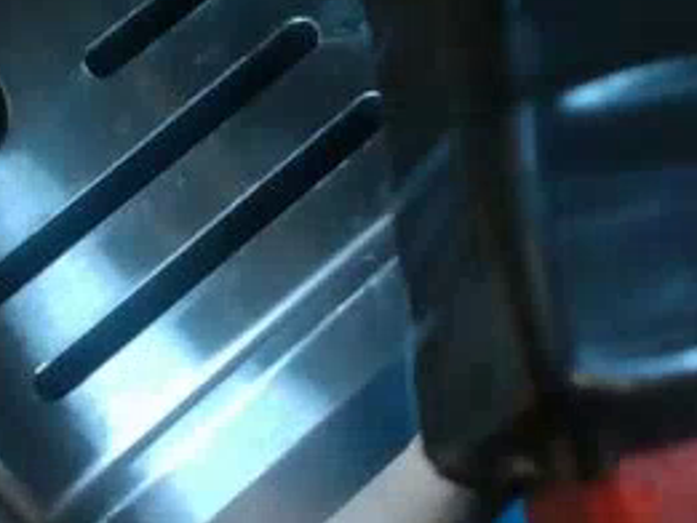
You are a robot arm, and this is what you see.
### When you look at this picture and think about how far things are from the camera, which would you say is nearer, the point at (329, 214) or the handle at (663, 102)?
handle at (663, 102)

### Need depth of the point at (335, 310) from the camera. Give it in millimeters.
228

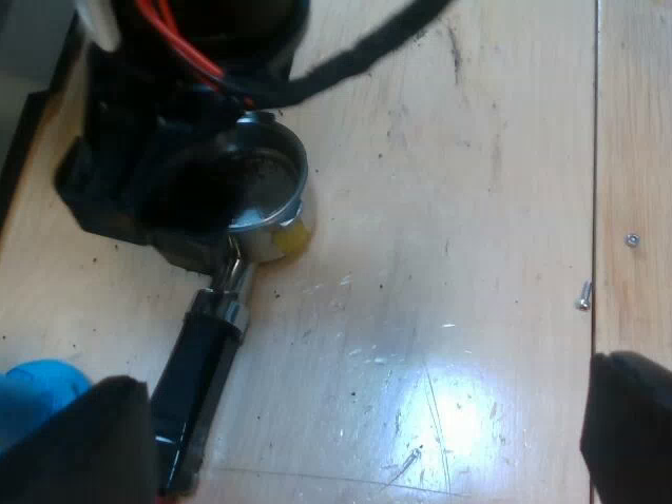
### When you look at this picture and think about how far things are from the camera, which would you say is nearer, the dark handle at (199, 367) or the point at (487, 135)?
dark handle at (199, 367)

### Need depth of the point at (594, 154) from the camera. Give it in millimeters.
310

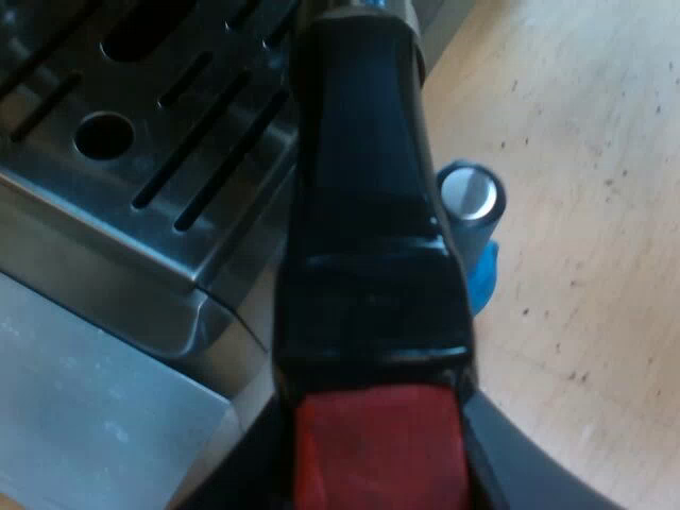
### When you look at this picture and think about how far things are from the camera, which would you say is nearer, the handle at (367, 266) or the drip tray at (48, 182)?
handle

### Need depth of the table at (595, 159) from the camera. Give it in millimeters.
297

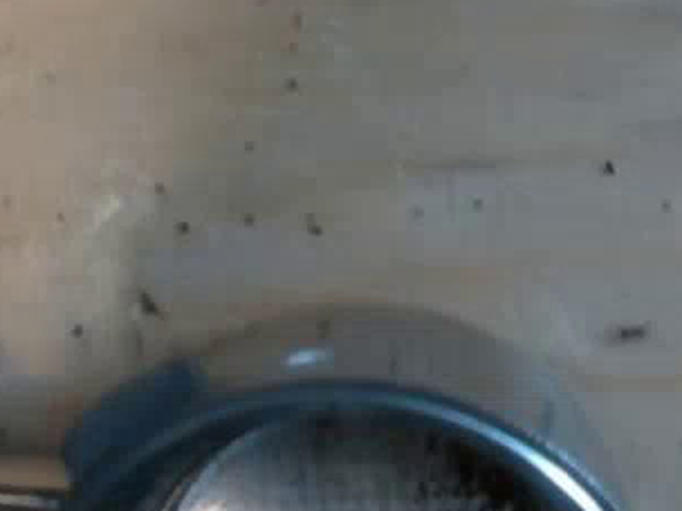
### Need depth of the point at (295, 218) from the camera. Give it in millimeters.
147

